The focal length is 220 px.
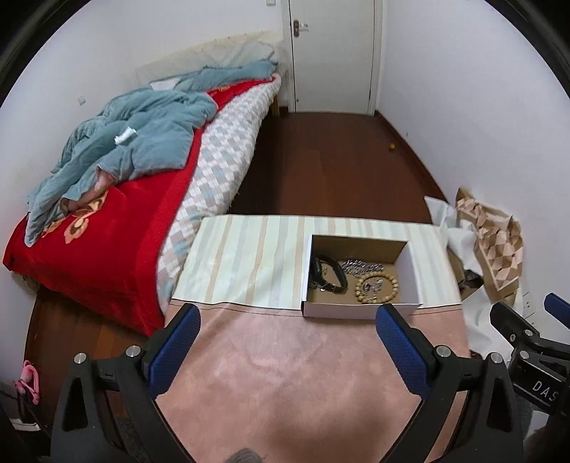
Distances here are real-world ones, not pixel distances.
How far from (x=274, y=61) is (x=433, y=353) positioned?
2.11 meters

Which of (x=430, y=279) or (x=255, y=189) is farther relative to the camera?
(x=255, y=189)

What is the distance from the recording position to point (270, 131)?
169.8 centimetres

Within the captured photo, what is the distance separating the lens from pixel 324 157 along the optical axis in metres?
1.40

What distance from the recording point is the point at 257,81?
122.4 cm

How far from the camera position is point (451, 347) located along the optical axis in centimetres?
27.1

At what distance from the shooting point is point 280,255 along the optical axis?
0.41 metres

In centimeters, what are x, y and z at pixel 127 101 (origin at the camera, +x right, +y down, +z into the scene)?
(-75.5, -66.5, 66.3)

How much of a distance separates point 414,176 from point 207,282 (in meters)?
1.45

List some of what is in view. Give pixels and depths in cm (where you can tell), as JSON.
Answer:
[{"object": "wooden bead bracelet", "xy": [376, 289]}, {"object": "open white cardboard box", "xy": [356, 309], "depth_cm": 28.4}, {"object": "pink cloth", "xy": [285, 384], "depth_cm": 27.1}, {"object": "silver chain", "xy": [362, 265]}, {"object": "striped cloth", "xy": [249, 259], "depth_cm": 40.9}, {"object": "black bracelet", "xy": [329, 274]}]

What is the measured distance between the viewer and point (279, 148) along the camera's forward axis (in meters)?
1.50

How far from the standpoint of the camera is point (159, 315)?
1.230ft

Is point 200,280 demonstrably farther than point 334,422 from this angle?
Yes

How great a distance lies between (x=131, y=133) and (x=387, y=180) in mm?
1362

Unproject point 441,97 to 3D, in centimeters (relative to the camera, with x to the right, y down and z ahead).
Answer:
(89.8, -83.3, 81.2)

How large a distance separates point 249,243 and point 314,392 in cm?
29.7

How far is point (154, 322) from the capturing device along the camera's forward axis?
0.40 meters

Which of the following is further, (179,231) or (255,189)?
(255,189)
